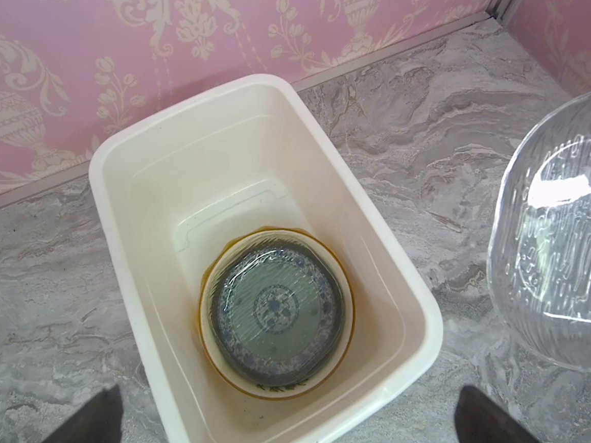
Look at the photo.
Prompt: How much approach distance remains between the fingertips and the blue-patterned plate @ (274, 312)?
Response: ~25.3 cm

Prompt: left or right of the gripper, the blue-patterned plate @ (274, 312)?
Response: Left

